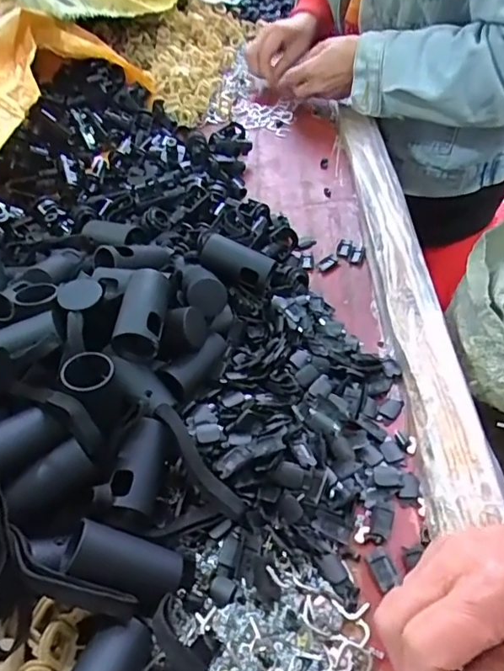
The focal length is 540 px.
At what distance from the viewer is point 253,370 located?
0.393 m

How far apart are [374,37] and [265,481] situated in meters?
0.559

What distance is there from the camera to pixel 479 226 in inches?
32.27

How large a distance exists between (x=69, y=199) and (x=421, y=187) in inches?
17.74

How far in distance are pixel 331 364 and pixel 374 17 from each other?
0.502m

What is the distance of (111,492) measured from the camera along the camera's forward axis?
31.7 centimetres

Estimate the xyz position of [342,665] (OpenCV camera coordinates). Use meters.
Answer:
(0.048, 0.175, 0.288)

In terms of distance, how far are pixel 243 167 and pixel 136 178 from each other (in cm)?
12.7

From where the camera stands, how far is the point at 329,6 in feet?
2.642

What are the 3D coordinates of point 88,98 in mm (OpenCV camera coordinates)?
(-224, -325, 737)

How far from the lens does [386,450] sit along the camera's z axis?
37.6cm

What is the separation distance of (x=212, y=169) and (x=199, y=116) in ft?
0.605

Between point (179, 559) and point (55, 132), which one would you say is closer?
point (179, 559)

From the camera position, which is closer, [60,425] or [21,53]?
[60,425]

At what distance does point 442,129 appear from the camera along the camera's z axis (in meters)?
0.654

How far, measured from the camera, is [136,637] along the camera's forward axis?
285 mm

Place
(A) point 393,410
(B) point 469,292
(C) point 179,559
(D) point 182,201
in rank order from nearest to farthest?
(C) point 179,559 < (A) point 393,410 < (B) point 469,292 < (D) point 182,201

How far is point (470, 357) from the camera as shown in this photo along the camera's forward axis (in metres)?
0.422

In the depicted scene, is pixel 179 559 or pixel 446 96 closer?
pixel 179 559

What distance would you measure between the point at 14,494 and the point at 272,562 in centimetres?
15.3

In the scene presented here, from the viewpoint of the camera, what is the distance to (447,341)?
1.374ft

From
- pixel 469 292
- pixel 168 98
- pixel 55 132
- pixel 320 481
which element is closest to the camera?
pixel 320 481

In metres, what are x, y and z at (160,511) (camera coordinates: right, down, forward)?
(-0.058, 0.112, 0.344)
